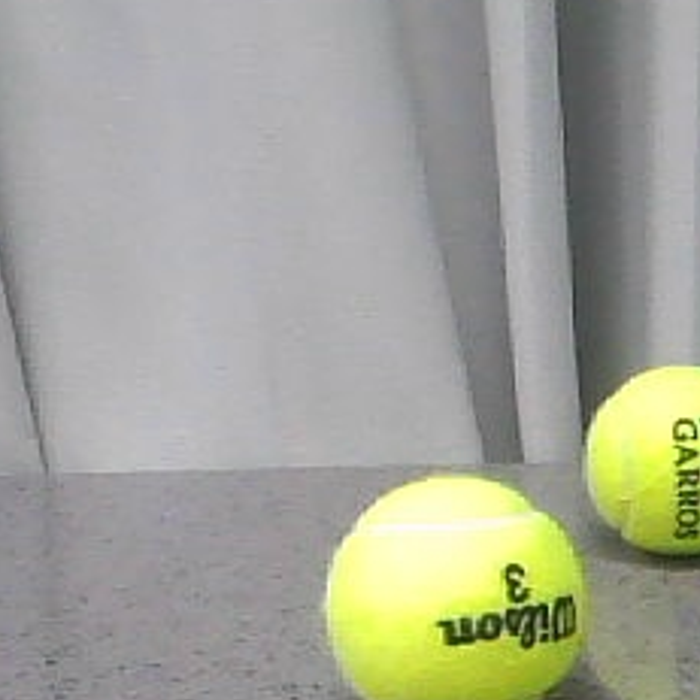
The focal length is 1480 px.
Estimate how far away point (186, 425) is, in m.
0.669
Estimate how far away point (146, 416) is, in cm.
66.8
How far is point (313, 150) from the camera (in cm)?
62.2
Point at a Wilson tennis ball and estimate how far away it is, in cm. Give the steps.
Location: (456, 586)
Edges: (325, 606), (586, 606)
Size in pixels = 586 - 325 = 261 px
Physical size ≈ 6.7 cm
Depth = focal length × physical size / size in pixels = 1480 × 6.7 / 261 = 38.0 cm
